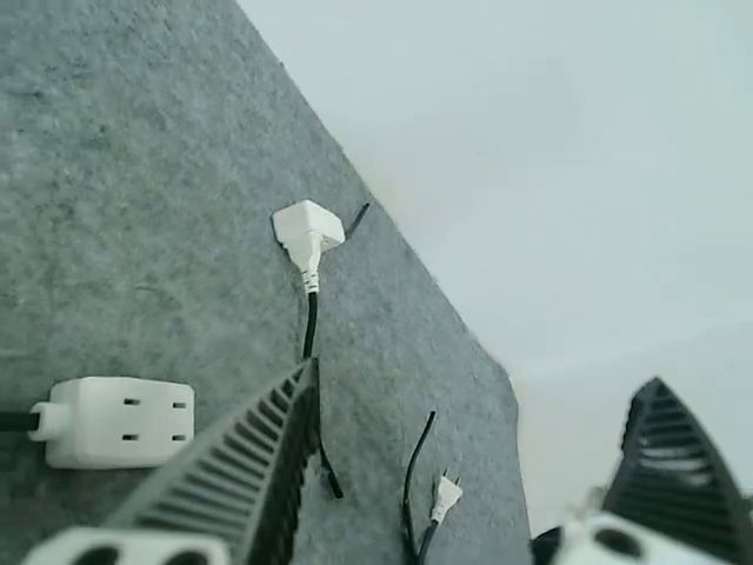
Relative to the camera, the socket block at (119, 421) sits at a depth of 17.8 centimetres.
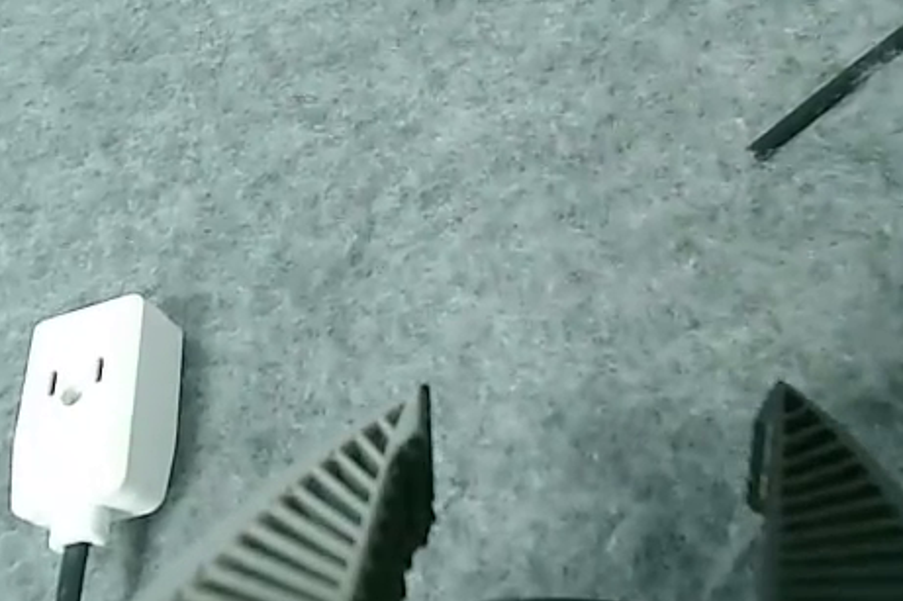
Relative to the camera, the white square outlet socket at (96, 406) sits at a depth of 17.5 centimetres.
